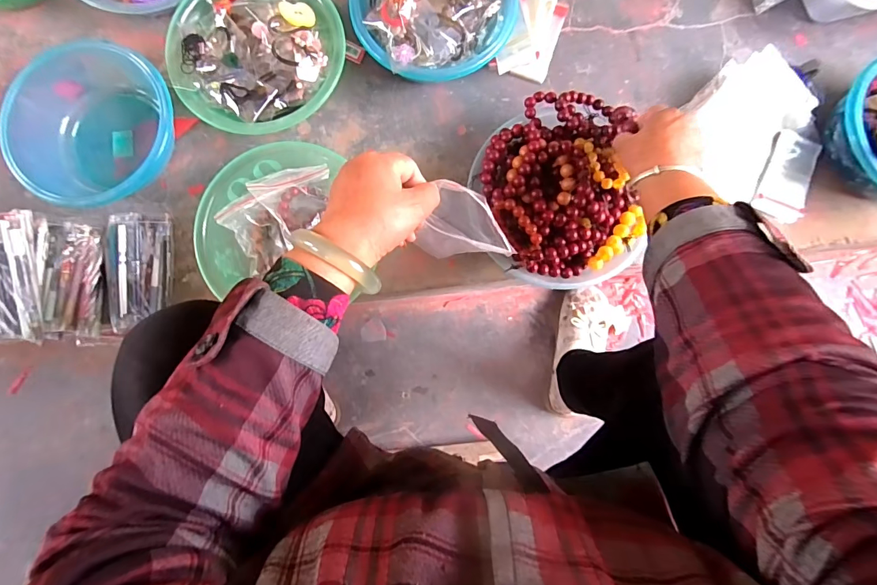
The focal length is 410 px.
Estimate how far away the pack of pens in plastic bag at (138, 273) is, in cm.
57.4
